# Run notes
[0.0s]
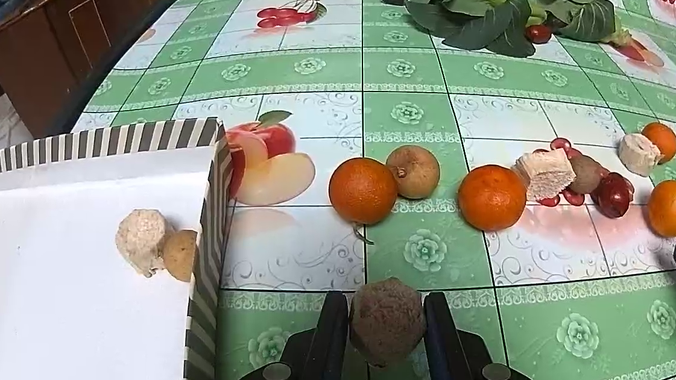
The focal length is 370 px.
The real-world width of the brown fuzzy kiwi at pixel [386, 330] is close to 0.9 inches.
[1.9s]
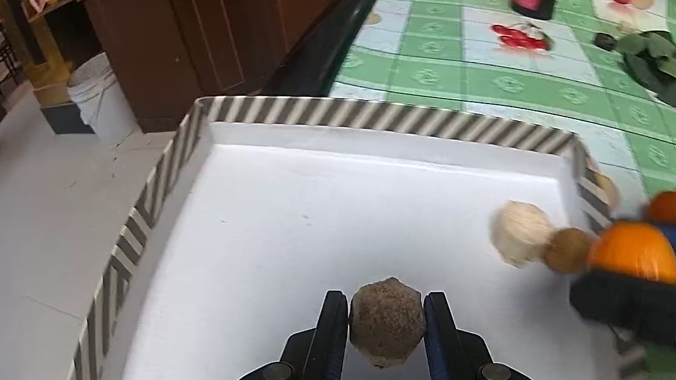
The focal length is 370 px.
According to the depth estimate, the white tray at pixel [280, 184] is 7.8 inches from the camera.
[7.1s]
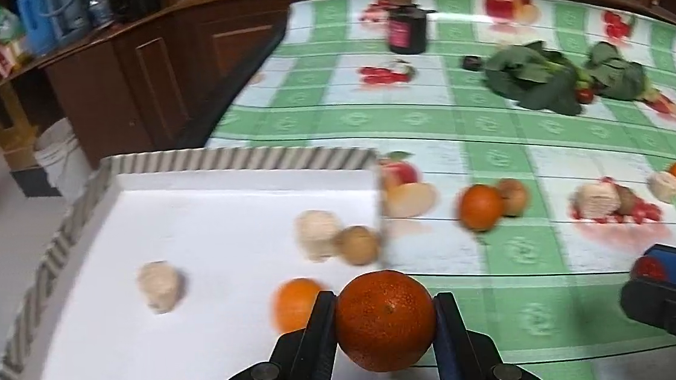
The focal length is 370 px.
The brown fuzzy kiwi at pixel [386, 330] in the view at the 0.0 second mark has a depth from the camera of 4.2 inches.
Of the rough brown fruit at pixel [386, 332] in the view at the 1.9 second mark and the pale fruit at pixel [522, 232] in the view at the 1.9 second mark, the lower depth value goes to the rough brown fruit.
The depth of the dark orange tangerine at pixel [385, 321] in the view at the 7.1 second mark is 4.1 inches.
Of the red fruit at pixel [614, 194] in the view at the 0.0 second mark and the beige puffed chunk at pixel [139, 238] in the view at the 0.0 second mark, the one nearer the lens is the beige puffed chunk.
